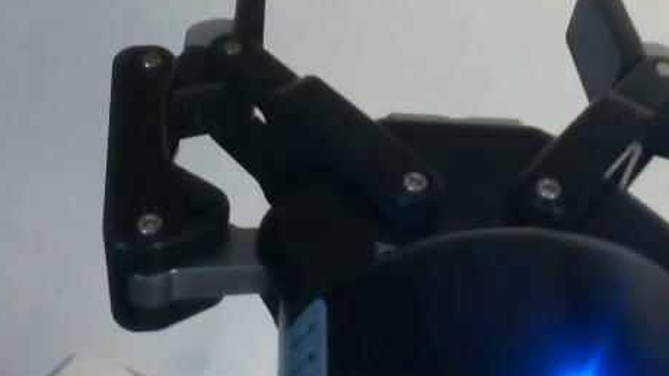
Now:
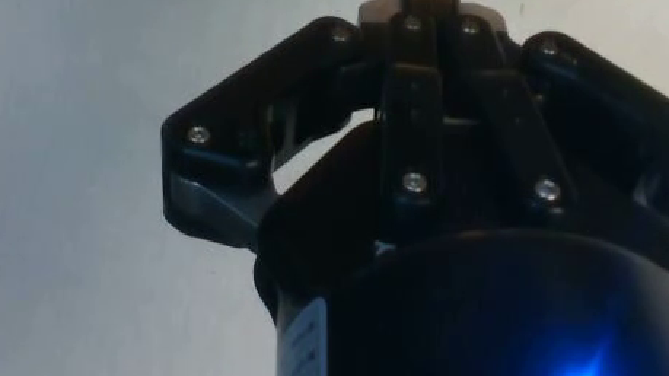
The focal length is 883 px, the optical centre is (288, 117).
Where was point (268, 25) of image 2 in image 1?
out of view
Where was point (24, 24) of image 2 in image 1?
out of view
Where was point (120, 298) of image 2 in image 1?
out of view
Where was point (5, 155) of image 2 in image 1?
out of view
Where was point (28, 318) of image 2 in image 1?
out of view
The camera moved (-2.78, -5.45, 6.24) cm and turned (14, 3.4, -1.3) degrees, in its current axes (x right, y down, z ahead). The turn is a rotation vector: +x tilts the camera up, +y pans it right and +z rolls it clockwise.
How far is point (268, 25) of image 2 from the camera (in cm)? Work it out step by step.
Same point in image 1: out of view, so can't triangulate
Depth by eye ≈ 41.9 cm
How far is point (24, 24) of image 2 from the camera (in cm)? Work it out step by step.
Same point in image 1: out of view, so can't triangulate
Depth by eye ≈ 42.1 cm
